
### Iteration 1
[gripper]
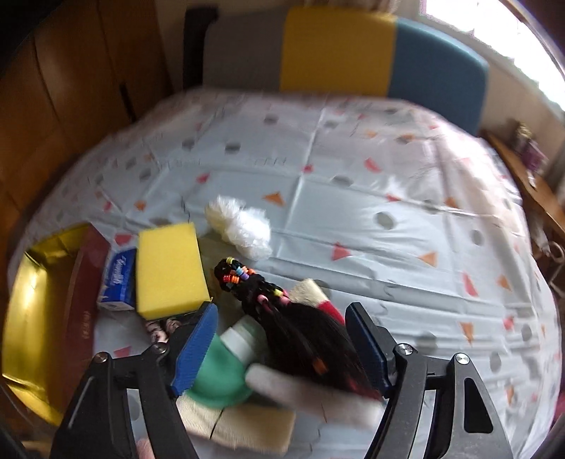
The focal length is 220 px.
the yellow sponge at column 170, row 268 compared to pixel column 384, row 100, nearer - The yellow sponge at column 170, row 268.

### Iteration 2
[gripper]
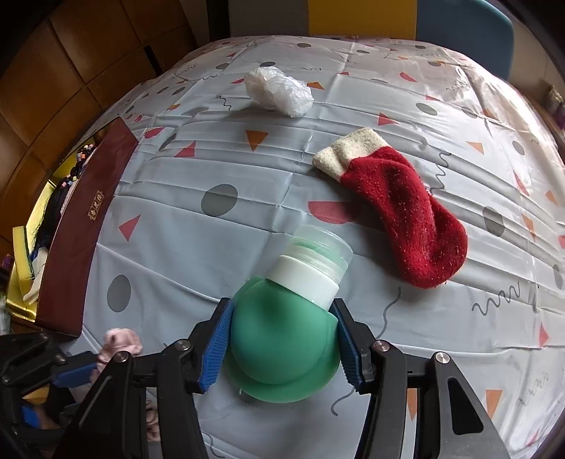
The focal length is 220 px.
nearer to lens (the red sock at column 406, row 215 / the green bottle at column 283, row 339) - The green bottle.
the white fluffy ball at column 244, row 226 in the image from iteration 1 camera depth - 21.3 centimeters.
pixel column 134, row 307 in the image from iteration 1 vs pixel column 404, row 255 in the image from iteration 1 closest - Pixel column 134, row 307 in the image from iteration 1.
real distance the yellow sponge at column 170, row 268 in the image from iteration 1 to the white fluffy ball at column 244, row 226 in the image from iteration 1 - 8.5 centimeters.
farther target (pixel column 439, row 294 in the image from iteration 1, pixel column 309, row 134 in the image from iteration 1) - Pixel column 309, row 134 in the image from iteration 1.
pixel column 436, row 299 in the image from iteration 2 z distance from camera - 11.2 centimeters.
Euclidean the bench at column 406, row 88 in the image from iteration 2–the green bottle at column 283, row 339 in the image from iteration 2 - 35.5 centimeters.
